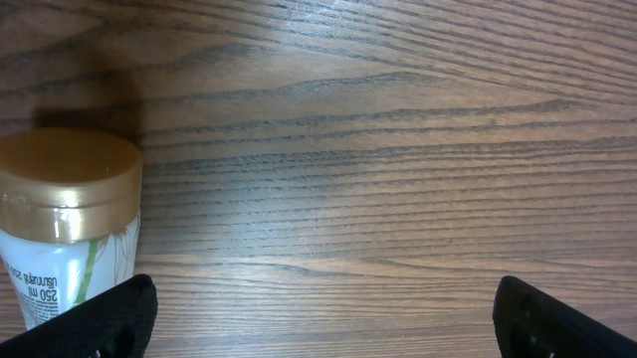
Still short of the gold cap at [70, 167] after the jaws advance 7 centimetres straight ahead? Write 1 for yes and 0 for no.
0

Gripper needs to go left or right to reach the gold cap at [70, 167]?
Left, judging by the image.

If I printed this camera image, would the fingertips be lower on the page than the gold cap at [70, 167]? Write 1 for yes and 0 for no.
1.

